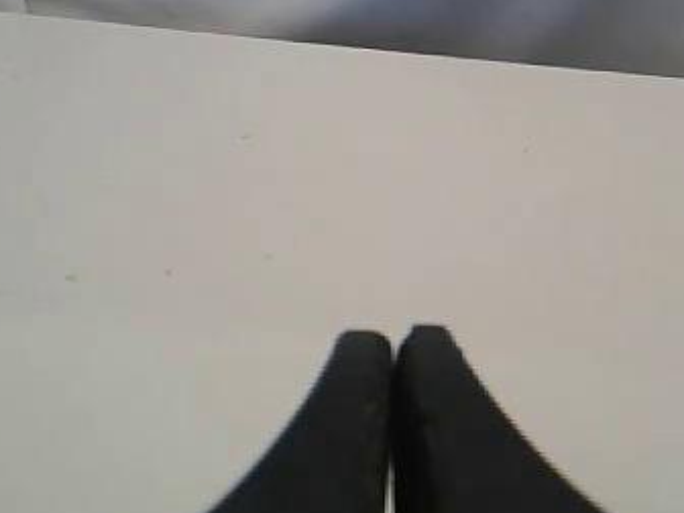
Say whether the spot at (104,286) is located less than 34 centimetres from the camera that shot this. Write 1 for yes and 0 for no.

0

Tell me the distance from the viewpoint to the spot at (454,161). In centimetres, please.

56.2 centimetres.

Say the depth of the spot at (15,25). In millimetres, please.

690 millimetres.

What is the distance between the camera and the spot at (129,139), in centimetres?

56.7 centimetres.

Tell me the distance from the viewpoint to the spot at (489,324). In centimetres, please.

44.5 centimetres.

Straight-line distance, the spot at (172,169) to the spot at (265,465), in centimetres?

46.8 centimetres.

